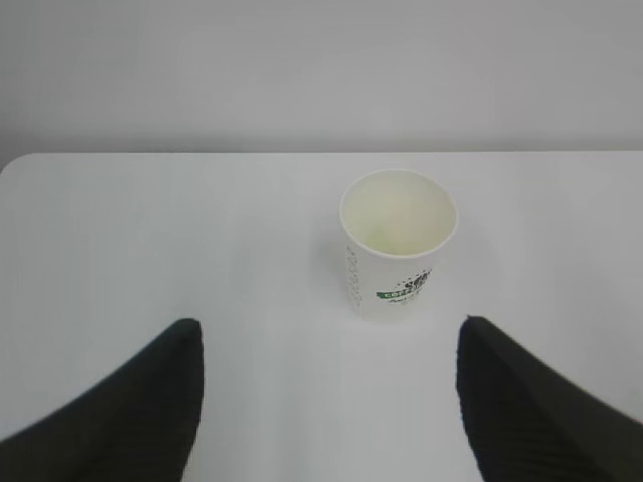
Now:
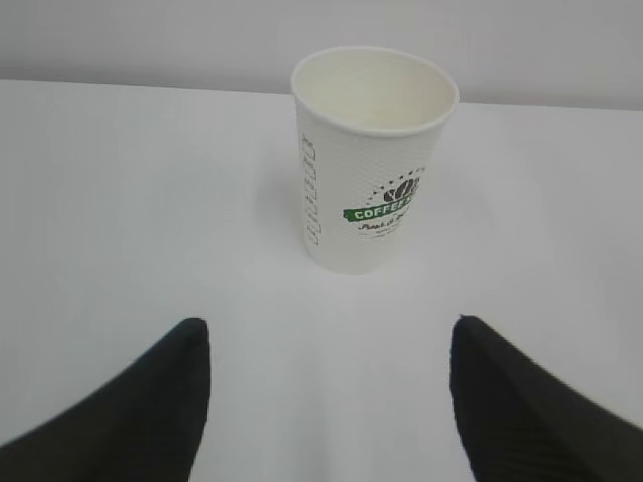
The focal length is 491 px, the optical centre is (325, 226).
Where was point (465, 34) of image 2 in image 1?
[553, 109]
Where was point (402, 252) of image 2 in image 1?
hidden
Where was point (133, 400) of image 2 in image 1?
on the gripper
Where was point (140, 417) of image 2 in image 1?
on the gripper
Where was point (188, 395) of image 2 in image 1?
on the gripper
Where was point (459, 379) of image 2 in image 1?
on the gripper
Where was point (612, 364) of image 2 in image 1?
out of view
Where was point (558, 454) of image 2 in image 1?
on the gripper
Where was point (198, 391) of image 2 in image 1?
on the gripper
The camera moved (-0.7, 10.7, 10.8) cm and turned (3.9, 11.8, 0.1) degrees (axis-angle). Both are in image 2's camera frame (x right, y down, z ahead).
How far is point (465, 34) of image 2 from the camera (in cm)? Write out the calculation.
Same point in image 1: (553, 109)
Lens distortion: small
With the camera's turn undone = (553, 109) rotated by (-3.9, -11.8, -0.1) degrees = (437, 150)
Disparity in y = 150 - 34 = 116 px
Pixels from centre = 150 - 226 = -76 px
Depth = (focal length * move down - pixels from centre * move ahead) / disparity = (491 * 10.7 - (-76) * 10.8) / 116 = (5253.7 - (-820.8)) / 116 = 6074.5 / 116 = 52.4 cm
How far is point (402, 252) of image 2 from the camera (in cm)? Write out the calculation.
Same point in image 1: hidden, so can't triangulate
Depth by eye ≈ 36.8 cm
